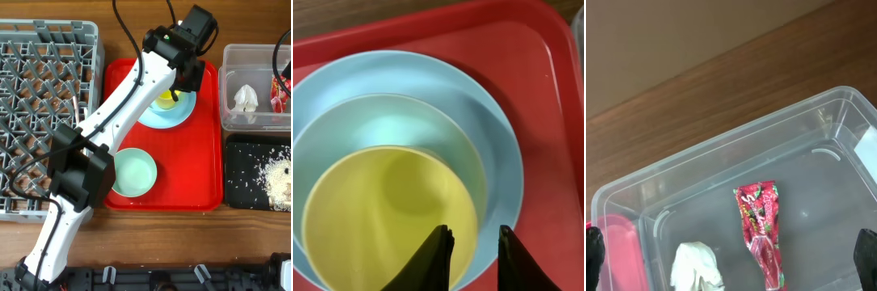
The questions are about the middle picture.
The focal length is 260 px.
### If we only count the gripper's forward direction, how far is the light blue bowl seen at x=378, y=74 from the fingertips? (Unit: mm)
118 millimeters forward.

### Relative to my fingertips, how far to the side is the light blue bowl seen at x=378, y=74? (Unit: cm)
Roughly 7 centimeters left.

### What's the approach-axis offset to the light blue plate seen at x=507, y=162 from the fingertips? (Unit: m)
0.10 meters or so.

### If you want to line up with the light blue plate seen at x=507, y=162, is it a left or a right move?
From what I can see, right.

